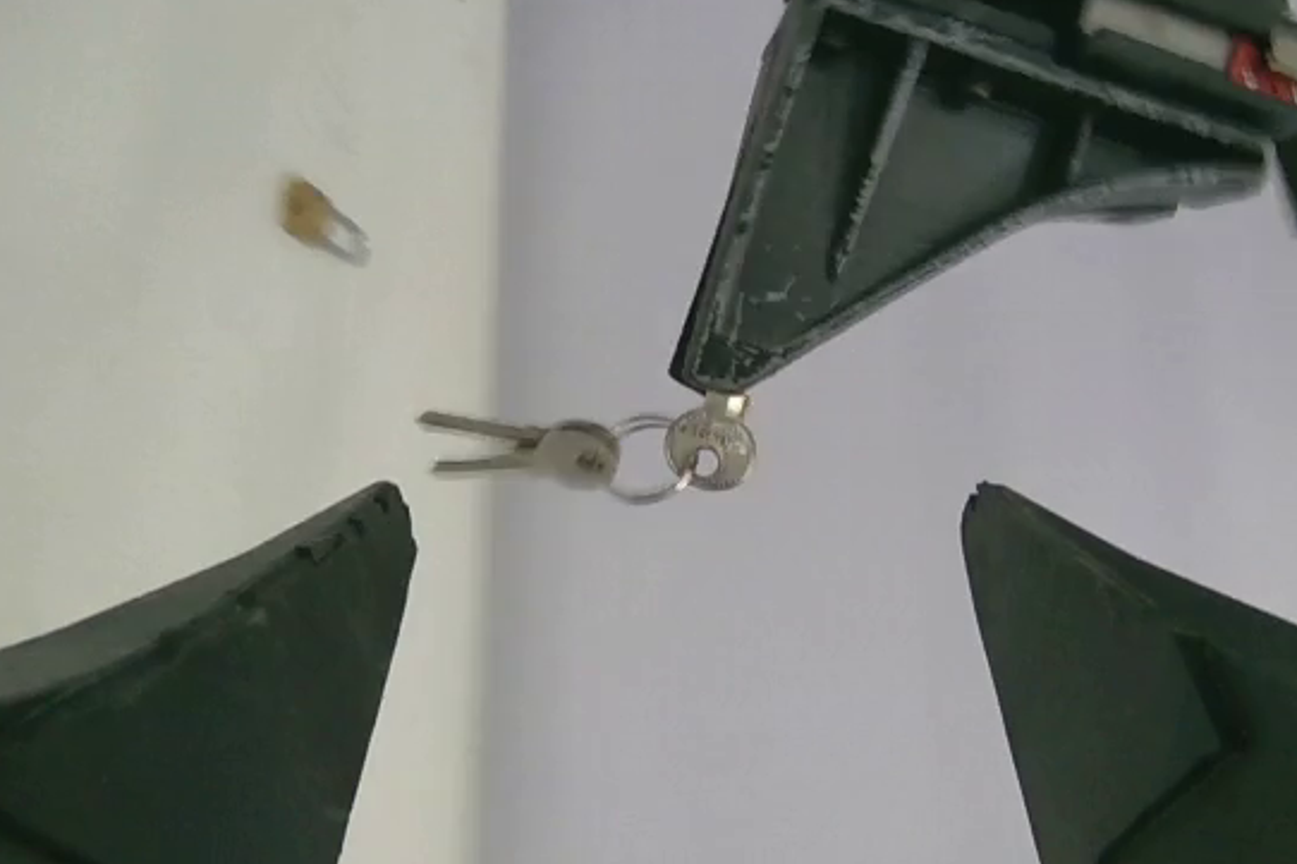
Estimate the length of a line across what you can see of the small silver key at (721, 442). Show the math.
Physical span ≈ 1.9 cm
Edges: (666, 442), (754, 442)
Span in pixels = 754 - 666 = 88 px
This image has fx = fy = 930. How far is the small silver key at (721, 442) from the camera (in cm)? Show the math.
Depth = focal length × physical span / span in pixels = 930 × 1.9 / 88 = 20.1 cm
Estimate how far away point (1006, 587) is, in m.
0.13
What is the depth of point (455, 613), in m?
0.66
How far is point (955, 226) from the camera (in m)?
0.19
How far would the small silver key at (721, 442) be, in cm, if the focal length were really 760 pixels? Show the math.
Depth = focal length × physical span / span in pixels = 760 × 1.9 / 88 = 16.4 cm
